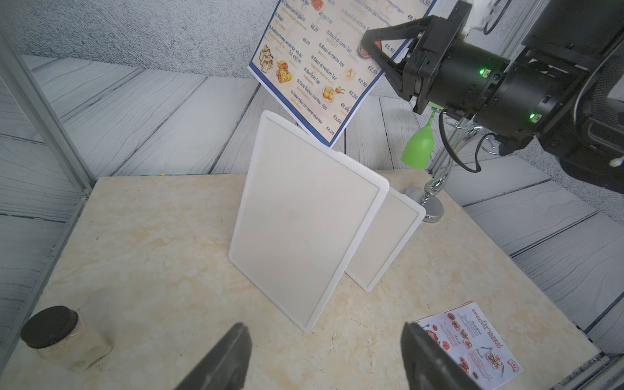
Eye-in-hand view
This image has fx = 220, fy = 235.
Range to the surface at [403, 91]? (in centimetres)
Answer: 23.6
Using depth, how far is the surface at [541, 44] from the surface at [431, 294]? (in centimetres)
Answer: 47.7
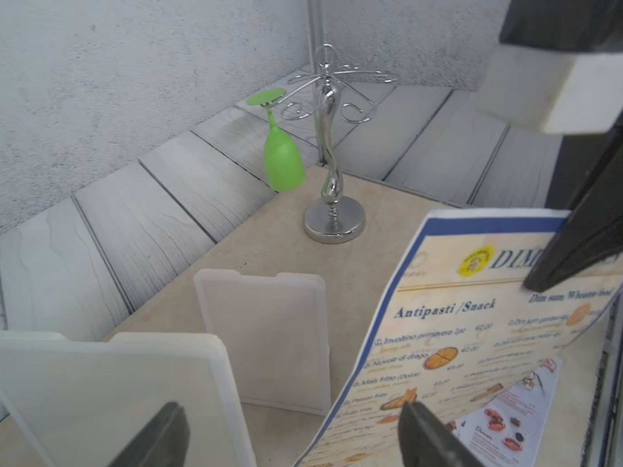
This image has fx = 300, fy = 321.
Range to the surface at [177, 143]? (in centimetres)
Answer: 58.0
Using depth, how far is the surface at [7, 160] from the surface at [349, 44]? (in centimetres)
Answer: 69.3
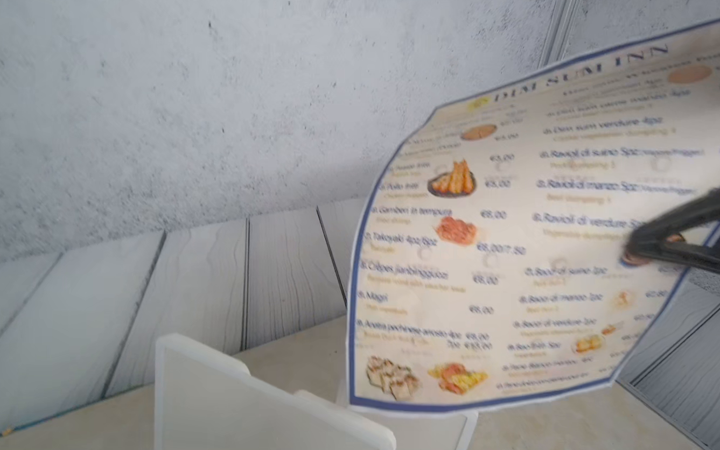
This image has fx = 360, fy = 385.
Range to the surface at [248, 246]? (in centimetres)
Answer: 61.6
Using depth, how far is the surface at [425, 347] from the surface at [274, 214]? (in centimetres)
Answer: 45.5
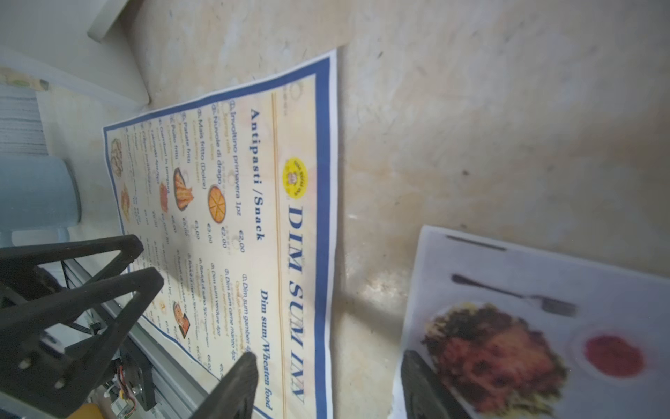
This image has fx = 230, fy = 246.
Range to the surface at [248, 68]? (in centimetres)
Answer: 11.4
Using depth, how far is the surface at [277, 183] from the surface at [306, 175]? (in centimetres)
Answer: 1.9
